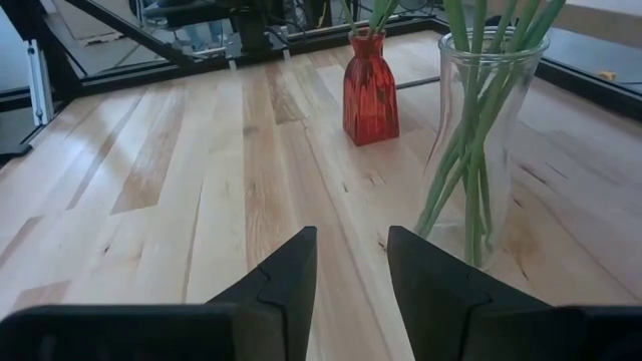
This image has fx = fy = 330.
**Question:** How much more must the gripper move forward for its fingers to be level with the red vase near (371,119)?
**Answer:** approx. 25 cm

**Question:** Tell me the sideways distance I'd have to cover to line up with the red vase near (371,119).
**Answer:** right 4 cm

